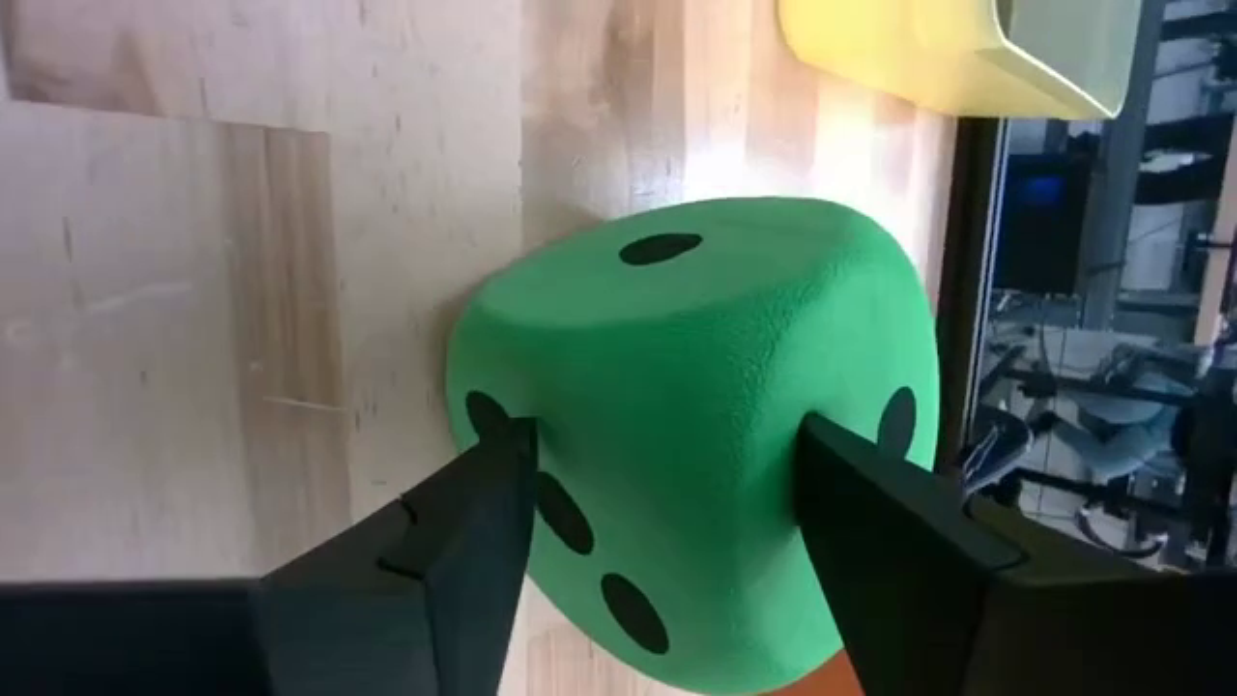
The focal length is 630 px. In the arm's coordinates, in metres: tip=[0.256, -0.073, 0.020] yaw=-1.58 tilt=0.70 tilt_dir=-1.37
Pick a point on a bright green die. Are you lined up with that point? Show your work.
Bright green die: pixel (706, 418)
Where the gripper would land if lowered straight down: (678, 453)
Gap right in the picture ≈ -0.010 m, ignoring height (the point only appears right of the landing spot because of the viewpoint)
Gap up in the picture ≈ 0.013 m
Picture right, in the arm's axes = (cos(yaw), sin(yaw)) = (cos(-1.58), sin(-1.58)) = (-0.009, -1.000)
Picture up, in the arm's axes = (-sin(yaw), cos(yaw)) = (1.000, -0.009)
Move = gap right * picture right + gap up * picture up = -0.010 * (-0.009, -1.000) + 0.013 * (1.000, -0.009) = (0.013, 0.010) m
Goal = tip + move = (0.256, -0.073) + (0.013, 0.010) = (0.269, -0.063) m
Distance to move = sqrt(0.013^2 + 0.010^2) = 0.016 m
Lined up (within 0.02 m)? 0.016 < 0.02, so yes
